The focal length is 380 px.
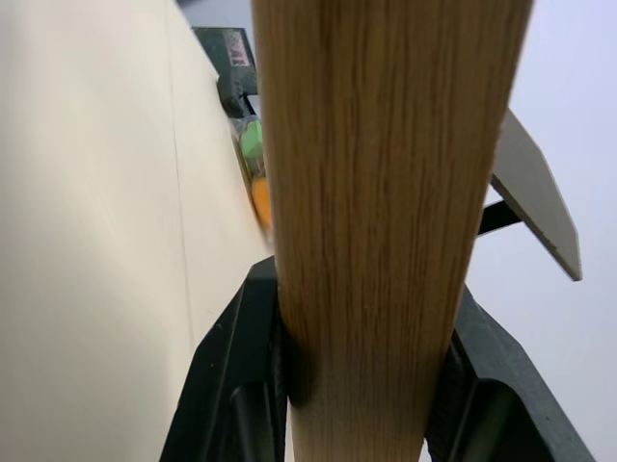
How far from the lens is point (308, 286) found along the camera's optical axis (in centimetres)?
6.0

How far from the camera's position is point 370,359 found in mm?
65

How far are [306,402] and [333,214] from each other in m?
0.040

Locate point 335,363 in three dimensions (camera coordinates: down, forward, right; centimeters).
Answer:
(2.3, 6.6, 0.6)

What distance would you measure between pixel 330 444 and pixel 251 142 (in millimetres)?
456

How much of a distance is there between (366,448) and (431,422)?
0.017 metres

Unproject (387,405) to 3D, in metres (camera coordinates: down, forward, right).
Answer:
(0.032, 0.069, 0.015)

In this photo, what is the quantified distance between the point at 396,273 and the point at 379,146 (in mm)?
19

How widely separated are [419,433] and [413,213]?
0.045 meters

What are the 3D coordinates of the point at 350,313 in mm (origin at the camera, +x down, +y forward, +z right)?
(13, 61, 8)

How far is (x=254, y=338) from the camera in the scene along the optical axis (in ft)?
0.204

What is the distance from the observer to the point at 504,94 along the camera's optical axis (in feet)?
0.168

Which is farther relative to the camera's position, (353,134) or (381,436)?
(381,436)

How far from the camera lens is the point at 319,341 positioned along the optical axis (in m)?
0.064

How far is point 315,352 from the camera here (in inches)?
2.60

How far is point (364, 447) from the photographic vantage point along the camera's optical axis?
0.078 meters

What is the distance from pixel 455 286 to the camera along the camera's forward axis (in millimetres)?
58

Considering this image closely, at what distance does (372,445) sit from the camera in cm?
7.7

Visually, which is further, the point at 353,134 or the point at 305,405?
the point at 305,405
